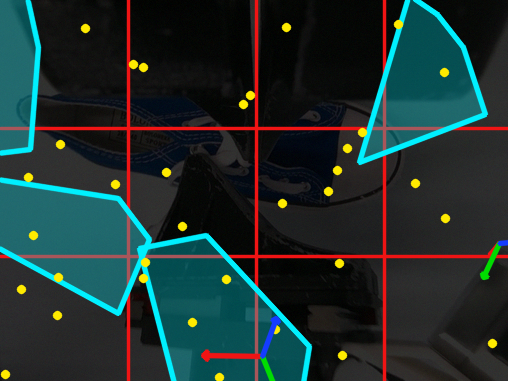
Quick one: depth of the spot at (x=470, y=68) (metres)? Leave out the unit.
0.033

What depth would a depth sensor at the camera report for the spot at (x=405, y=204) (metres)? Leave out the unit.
0.265

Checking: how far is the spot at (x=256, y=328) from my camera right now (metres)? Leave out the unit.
0.103

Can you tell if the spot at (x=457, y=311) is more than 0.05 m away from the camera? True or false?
True

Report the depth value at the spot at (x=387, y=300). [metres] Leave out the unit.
0.277

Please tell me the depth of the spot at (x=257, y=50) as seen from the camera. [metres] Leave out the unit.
0.085

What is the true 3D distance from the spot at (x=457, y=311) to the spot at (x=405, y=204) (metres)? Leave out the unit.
0.184

